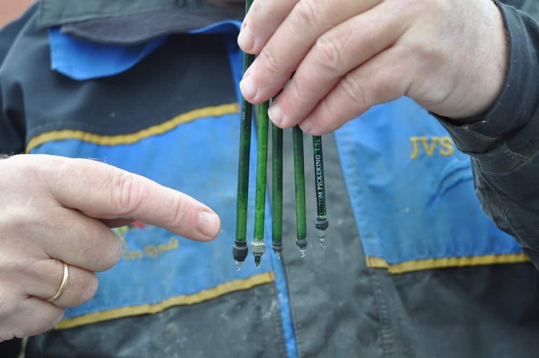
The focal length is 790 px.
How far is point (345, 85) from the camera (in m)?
0.329
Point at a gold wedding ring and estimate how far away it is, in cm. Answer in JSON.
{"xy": [61, 284], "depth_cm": 34.9}
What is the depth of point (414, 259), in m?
0.454
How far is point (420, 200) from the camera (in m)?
0.467
